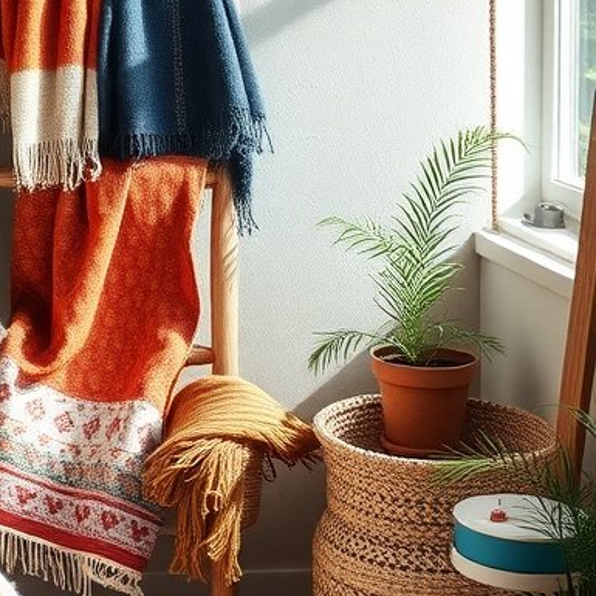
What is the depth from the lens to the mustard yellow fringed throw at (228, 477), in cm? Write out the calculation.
Edge pixels: (276, 403), (172, 570)
Real size across the line of sight ≈ 31.9 cm
Size in the image = √((276 - 172)² + (570 - 403)²) = 197 px
Focal length ≈ 1560 px
Distance from the camera = focal length · real size / size in the image = 1560 · 31.9 / 197 = 252.6 cm
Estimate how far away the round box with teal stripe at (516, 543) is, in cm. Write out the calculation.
Edge pixels: (450, 550), (565, 550)
Real size across the line of sight ≈ 16.0 cm
Size in the image = 565 - 450 = 115 px
Distance from the camera = focal length · real size / size in the image = 1560 · 16.0 / 115 = 217.0 cm
